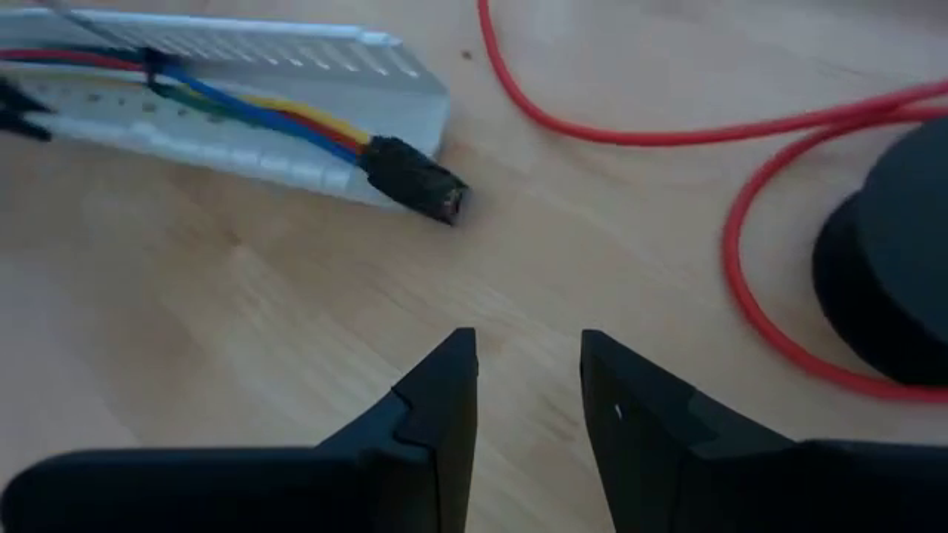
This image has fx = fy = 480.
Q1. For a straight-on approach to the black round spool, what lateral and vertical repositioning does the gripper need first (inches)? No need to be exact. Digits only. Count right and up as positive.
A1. 3, 1

